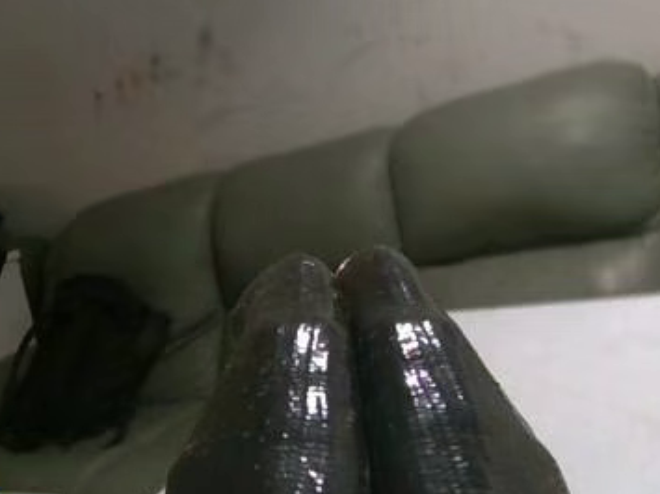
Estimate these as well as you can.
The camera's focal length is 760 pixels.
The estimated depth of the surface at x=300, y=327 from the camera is 7.4 cm.
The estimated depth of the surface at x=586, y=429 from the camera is 51.3 cm.
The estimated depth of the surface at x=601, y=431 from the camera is 50.5 cm.
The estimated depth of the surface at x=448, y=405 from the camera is 6.7 cm.
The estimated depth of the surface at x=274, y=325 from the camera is 7.5 cm.
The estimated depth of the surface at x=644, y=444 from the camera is 47.8 cm.
